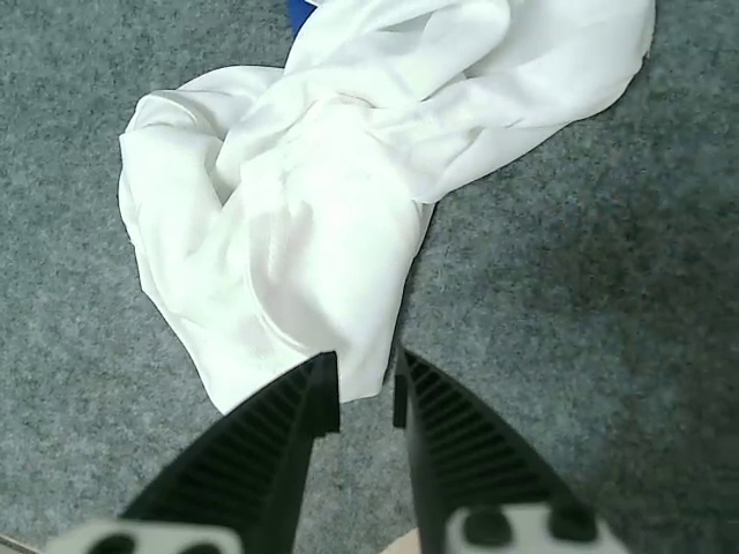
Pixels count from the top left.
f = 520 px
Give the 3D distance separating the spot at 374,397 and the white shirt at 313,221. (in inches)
3 in
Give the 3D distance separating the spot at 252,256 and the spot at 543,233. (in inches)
5 in
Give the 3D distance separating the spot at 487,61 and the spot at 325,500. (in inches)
8 in
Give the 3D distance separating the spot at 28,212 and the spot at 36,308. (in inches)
2 in
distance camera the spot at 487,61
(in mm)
213 mm
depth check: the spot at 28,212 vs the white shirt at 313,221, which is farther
the spot at 28,212
